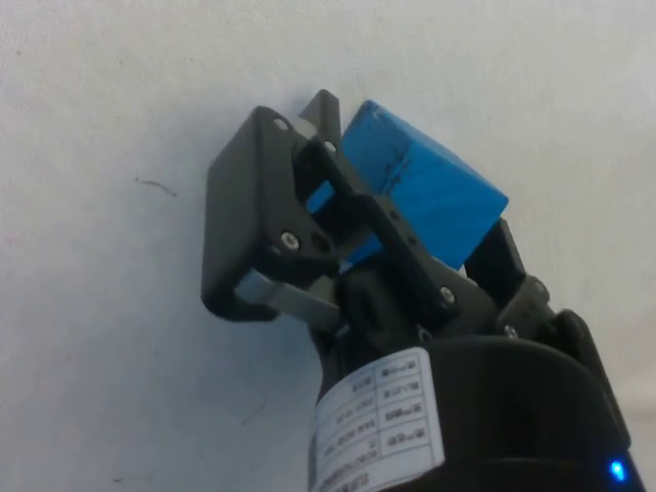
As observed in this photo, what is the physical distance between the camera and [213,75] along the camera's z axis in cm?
22.5

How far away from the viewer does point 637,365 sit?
0.378 m

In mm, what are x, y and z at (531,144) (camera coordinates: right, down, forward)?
(90, -50, 279)

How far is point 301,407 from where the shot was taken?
1.045 ft

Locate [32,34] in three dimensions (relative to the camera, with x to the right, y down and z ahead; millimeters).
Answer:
(-96, -72, 203)

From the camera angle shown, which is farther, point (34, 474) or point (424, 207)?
point (34, 474)

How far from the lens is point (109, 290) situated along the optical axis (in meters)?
0.255

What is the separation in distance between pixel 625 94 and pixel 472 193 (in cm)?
11.9

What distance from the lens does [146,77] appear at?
21.9 cm

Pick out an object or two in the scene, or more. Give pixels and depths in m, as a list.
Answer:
- cube [431, 190]: 0.208 m

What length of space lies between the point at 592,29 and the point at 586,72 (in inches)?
0.70

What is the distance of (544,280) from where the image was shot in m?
0.323

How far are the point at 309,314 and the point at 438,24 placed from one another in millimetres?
146

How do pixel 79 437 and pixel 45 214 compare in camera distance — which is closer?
pixel 45 214

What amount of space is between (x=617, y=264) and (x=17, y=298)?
28.8 centimetres

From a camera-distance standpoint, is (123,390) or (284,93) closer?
(284,93)

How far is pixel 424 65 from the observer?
246 mm

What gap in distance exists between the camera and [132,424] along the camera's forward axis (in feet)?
0.962
